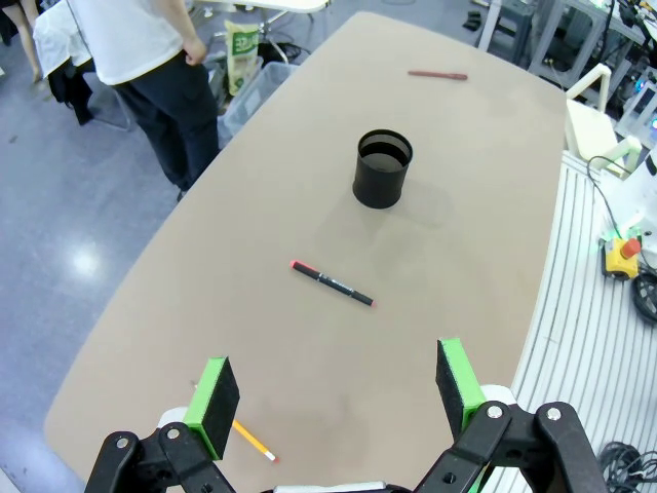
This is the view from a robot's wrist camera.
Q: How far into the scene is the surface at column 120, row 241, counting from the camera, in mm?
A: 1607 mm
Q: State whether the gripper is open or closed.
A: The gripper is open.
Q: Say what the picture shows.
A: The picture shows a gripper over a beige table with a black cup and a few writing tools on it, and a person standing nearby.
Q: What's the length of the vector from the brownish-red pencil at column 438, row 75 to the yellow pencil at column 252, row 441, in mm?
A: 802 mm
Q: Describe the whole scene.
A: A beige table holds a black cylindrical cup, a black and red marker, a yellow pencil and a reddish-brown stick-like item, with a gripper's two jaws at the bottom edge. A person in a white top and dark trousers stands beside the table on a grey-blue floor. Containers, cables and other equipment are visible around the table.
Q: Please report the distance between the lens and the brownish-red pencil at column 438, row 75. (Unit: mm)
A: 756 mm
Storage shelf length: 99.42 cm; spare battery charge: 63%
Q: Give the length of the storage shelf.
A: The storage shelf is 99.42 cm long.
Q: Find the distance between the yellow pencil at column 252, row 441 and the camera. (Unit: mm)
A: 440 mm
